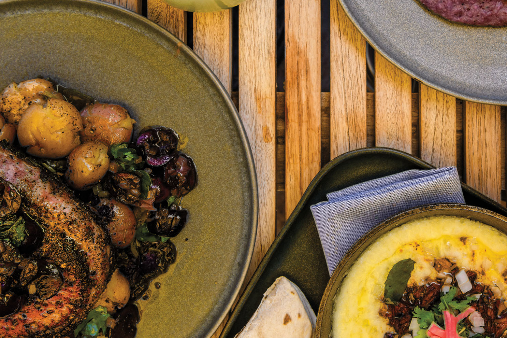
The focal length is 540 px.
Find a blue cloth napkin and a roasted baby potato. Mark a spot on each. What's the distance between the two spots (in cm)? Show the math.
Blue cloth napkin: pixel (379, 205), depth ≈ 35.8 cm
Roasted baby potato: pixel (50, 129), depth ≈ 32.9 cm
Offset in the image plane ≈ 20.9 cm
Depth offset = 35.8 - 32.9 = 2.9 cm
Distance = sqrt(offset in the image plane^2 + depth offset^2) = sqrt(20.9^2 + 2.9^2) = 21.1 cm
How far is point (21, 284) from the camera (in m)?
0.31
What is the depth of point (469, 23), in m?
0.37
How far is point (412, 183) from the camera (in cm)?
35.7
